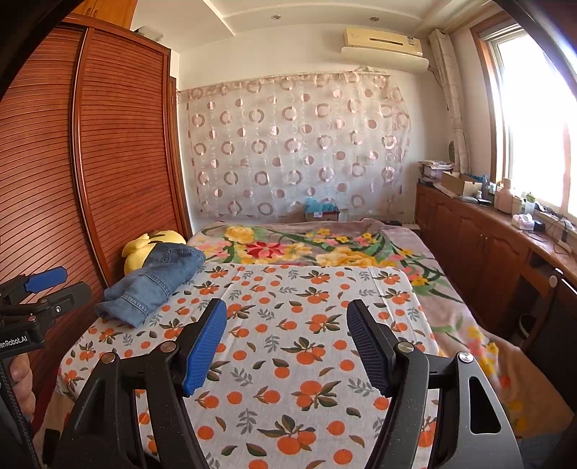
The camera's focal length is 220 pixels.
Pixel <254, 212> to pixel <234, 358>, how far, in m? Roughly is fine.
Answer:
2.1
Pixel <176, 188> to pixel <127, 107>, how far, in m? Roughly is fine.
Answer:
0.7
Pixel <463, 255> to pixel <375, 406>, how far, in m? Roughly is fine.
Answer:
1.5
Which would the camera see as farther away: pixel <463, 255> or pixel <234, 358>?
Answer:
pixel <463, 255>
